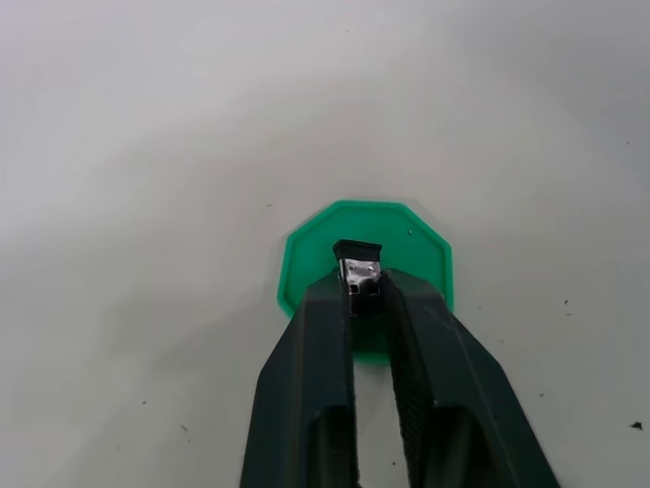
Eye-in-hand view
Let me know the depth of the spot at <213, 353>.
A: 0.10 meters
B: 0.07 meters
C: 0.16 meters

A: 0.10 meters

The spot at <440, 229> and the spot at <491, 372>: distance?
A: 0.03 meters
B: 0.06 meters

B: 0.06 meters

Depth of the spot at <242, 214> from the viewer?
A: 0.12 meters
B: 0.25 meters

A: 0.12 meters

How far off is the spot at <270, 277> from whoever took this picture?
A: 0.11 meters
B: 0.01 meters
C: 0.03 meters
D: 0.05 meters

A: 0.11 meters

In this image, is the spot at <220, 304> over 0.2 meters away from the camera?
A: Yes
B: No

B: No

